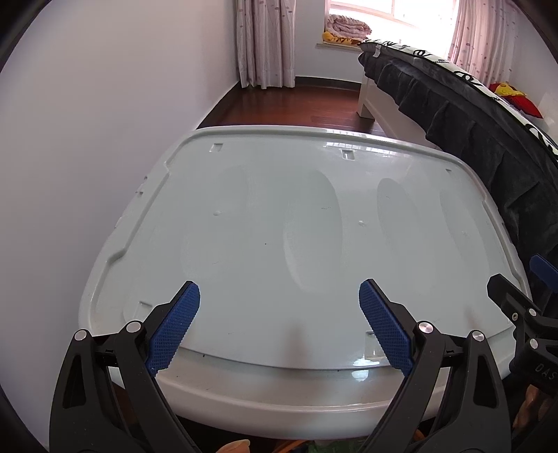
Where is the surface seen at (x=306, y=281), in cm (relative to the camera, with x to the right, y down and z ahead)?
(2.5, 5.1, 19.9)

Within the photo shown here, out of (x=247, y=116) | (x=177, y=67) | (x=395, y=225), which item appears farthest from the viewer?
(x=247, y=116)

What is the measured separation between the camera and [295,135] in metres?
0.367

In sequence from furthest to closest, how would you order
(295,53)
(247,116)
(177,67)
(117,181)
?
1. (295,53)
2. (247,116)
3. (177,67)
4. (117,181)

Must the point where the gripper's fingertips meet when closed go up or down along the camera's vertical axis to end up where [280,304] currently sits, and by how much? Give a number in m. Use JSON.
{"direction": "down", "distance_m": 0.034}

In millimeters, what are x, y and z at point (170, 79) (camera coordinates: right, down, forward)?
(-446, -603, 643)

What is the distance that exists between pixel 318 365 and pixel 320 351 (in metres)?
0.013

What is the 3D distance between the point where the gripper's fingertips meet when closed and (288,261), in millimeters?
83

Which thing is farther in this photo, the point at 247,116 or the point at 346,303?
the point at 247,116

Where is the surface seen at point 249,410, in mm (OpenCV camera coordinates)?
(-24, 143, 121)

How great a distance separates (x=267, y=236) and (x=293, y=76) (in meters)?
1.827

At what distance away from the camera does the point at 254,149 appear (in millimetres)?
338

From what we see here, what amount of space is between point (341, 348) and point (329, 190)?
0.196 meters

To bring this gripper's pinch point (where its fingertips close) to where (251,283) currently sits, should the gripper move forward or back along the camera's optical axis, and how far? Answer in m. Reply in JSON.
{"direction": "forward", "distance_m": 0.067}

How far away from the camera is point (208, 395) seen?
0.420 feet

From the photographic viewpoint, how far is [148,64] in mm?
477

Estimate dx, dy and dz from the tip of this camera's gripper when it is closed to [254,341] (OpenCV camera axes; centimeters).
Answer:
(-2.1, 6.1, 3.2)

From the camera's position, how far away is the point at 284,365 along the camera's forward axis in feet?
0.490

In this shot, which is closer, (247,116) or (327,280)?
(327,280)

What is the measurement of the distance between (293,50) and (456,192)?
1.742m

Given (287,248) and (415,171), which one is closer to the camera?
(287,248)

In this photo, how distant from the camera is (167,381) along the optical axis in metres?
0.131

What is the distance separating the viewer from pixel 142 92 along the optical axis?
1.659ft

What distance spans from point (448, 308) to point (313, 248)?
0.566ft

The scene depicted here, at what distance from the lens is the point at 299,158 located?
321mm

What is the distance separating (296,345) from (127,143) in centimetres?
69.1

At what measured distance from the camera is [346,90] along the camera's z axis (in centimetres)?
165.3
